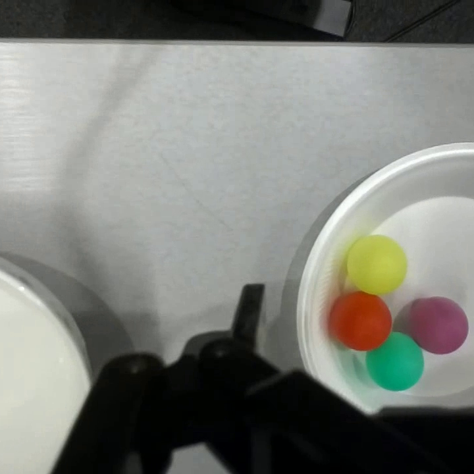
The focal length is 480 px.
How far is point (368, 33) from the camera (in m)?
1.03
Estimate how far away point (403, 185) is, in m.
0.32
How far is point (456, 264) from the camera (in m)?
0.35
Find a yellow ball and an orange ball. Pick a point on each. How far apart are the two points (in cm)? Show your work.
Yellow ball: pixel (375, 264), depth: about 30.5 cm
Orange ball: pixel (361, 316), depth: about 30.4 cm
Difference in the image plane: about 3.4 cm
Depth difference = 30.5 - 30.4 = 0.1 cm
Straight-line distance = sqrt(difference in the image plane^2 + depth difference^2) = sqrt(3.4^2 + 0.1^2) = 3.4 cm
